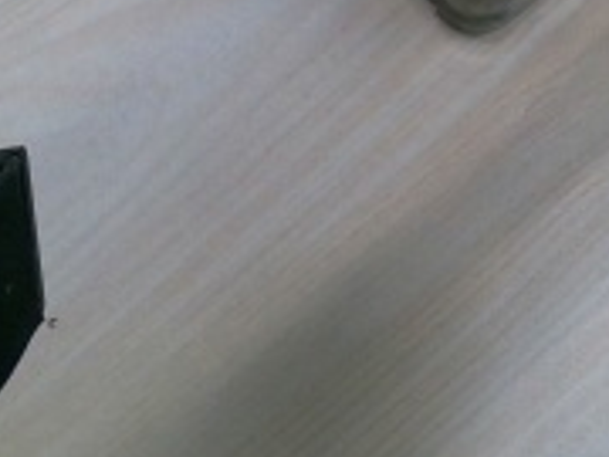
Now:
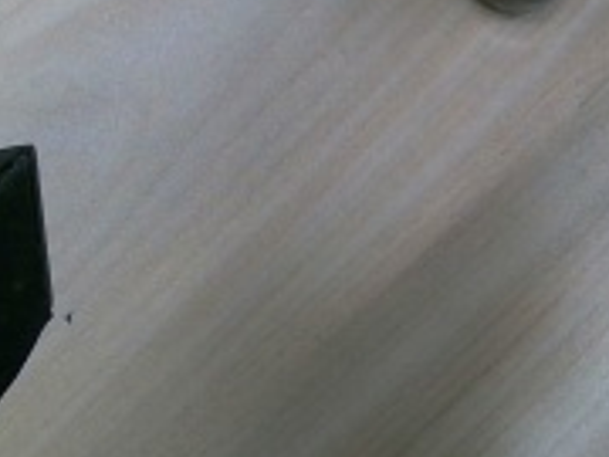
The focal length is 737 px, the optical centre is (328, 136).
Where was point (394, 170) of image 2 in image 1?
[371, 156]
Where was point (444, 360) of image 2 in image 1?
[407, 315]
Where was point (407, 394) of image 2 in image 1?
[375, 342]
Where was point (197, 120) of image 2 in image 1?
[208, 107]
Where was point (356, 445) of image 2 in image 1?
[330, 384]
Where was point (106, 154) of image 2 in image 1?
[129, 131]
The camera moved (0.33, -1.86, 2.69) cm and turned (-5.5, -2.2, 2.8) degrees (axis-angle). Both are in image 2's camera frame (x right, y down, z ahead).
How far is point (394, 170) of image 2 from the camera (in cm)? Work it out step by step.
Match in image 1: (371, 156)
Lens distortion: small
With the camera's turn undone = (371, 156) rotated by (5.5, 2.2, -2.8) degrees = (399, 82)
Disparity in y = 82 - 170 = -88 px
Pixels from centre = 82 - 136 = -54 px
Depth = (focal length × move down - pixels from centre × move ahead) / disparity = (737 × (-1.86) - (-54) × 2.69) / (-88) = (-1370.82 - (-145.26)) / (-88) = -1225.56 / (-88) = 13.9 cm
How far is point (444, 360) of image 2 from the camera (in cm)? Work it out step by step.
Match in image 1: (407, 315)
Lens distortion: small
With the camera's turn undone = (407, 315) rotated by (5.5, 2.2, -2.8) degrees = (441, 238)
Disparity in y = 238 - 360 = -122 px
Pixels from centre = 238 - 136 = 102 px
Depth = (focal length × move down - pixels from centre × move ahead) / disparity = (737 × (-1.86) - 102 × 2.69) / (-122) = (-1370.82 - 274.38) / (-122) = -1645.2 / (-122) = 13.5 cm
